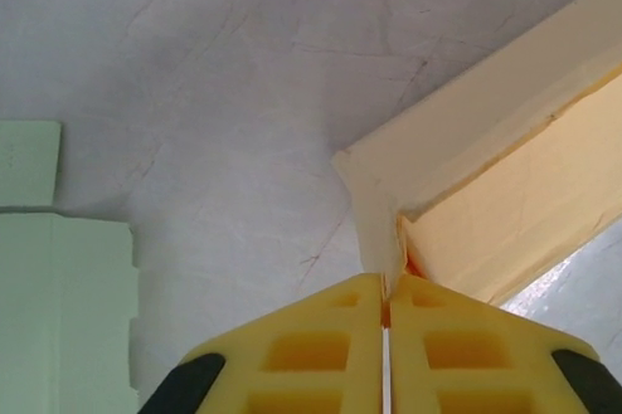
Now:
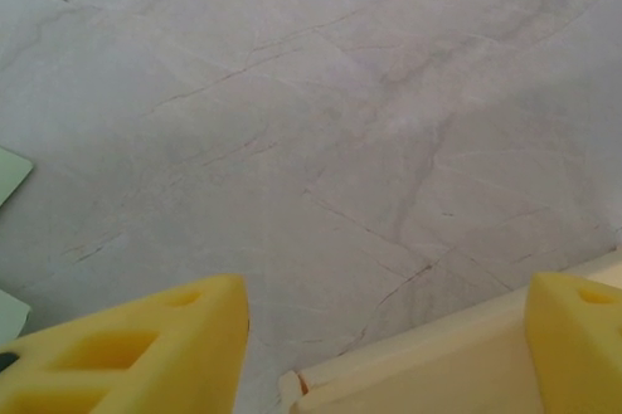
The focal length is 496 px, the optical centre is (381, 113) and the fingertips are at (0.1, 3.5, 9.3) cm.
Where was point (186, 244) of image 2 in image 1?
[218, 130]
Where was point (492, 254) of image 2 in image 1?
[476, 29]
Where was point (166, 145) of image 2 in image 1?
[155, 57]
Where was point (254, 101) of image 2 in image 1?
out of view
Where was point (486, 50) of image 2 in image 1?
out of view
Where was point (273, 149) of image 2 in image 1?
[247, 20]
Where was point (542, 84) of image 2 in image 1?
out of view
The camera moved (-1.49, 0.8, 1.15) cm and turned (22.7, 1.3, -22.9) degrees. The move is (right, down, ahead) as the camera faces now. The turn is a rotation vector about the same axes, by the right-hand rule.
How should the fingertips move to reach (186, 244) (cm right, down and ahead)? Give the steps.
Match in image 1: (218, 130)
Lens distortion: small
Without the rotation = (218, 130) rotated by (-22.7, -1.3, 22.9) degrees = (160, 259)
Disparity in x = 160 − 186 = -26 px
Pixels from centre = 160 − 381 = -221 px
Depth = (focal length × move right − pixels from centre × move ahead) ÷ disparity = (496 × (-1.49) − (-221) × 1.15) ÷ (-26) = (-739.04 − (-254.15)) ÷ (-26) = -484.89 ÷ (-26) = 18.6 cm
Right of the camera = (x − centre x) × depth ÷ focal length = (186 − 381) × 18.6 ÷ 496 = -7.3 cm
Down from the camera = (y − centre y) × depth ÷ focal length = (244 − 113) × 18.6 ÷ 496 = 4.9 cm
From the fingertips = (right, down, depth) − fingertips = (-7.3, 4.9, 18.6) − (0.1, 3.5, 9.3) = (-7.4, 1.4, 9.3) cm
Between the fingers? no
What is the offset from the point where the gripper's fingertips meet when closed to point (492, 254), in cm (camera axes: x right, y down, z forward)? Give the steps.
Match in image 1: (476, 29)
Lens distortion: small
Without the rotation = (476, 29) rotated by (-22.7, -1.3, 22.9) degrees = (453, 266)
Disparity in x = 453 − 492 = -39 px
Pixels from centre = 453 − 381 = 72 px
Depth = (focal length × move right − pixels from centre × move ahead) ÷ disparity = (496 × (-1.49) − 72 × 1.15) ÷ (-39) = (-739.04 − 82.8) ÷ (-39) = -821.84 ÷ (-39) = 21.1 cm
Right of the camera = (x − centre x) × depth ÷ focal length = (492 − 381) × 21.1 ÷ 496 = 4.7 cm
Down from the camera = (y − centre y) × depth ÷ focal length = (254 − 113) × 21.1 ÷ 496 = 6.0 cm
From the fingertips = (right, down, depth) − fingertips = (4.7, 6.0, 21.1) − (0.1, 3.5, 9.3) = (4.6, 2.5, 11.8) cm
Between the fingers? no
